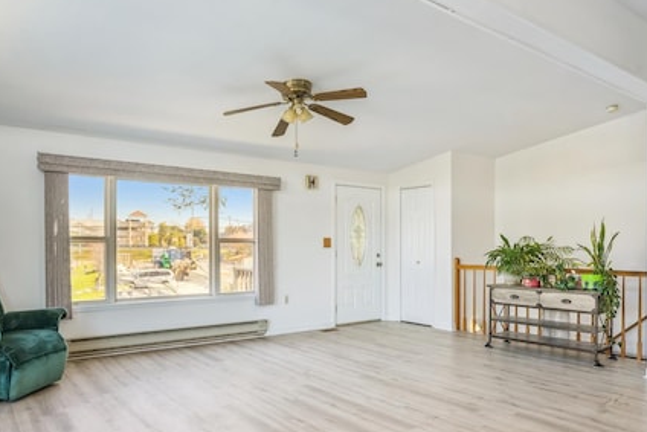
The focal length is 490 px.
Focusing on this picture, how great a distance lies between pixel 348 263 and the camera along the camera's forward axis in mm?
7237

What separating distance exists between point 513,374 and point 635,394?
95 cm

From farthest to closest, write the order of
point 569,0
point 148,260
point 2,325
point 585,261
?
point 585,261 > point 148,260 > point 2,325 > point 569,0

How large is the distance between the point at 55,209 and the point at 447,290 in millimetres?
4967

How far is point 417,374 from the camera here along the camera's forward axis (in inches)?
174

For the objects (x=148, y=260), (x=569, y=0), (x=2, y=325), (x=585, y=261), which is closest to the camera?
(x=569, y=0)

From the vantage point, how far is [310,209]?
6.84 m

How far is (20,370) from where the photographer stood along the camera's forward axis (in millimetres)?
3605

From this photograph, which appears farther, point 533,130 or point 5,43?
point 533,130

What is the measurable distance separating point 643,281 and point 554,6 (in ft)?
13.7

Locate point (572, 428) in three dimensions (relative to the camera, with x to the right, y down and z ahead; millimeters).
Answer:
(1642, 1402, 3129)

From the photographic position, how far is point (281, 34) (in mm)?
3440

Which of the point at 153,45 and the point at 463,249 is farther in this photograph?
the point at 463,249

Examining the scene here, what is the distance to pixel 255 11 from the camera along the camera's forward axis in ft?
10.4

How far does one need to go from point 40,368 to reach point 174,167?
2633 mm

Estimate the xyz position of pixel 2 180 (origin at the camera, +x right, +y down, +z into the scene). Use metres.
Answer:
(-3.09, -0.33, 4.64)

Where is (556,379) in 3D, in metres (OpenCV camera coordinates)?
(2.09, 1.48, 4.31)

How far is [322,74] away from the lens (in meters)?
4.08

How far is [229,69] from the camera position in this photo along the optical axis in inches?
154

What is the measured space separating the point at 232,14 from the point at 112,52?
1.00 meters

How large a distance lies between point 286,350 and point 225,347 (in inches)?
29.4

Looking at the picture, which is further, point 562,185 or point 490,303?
point 562,185

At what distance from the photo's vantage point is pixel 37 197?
4.79 m
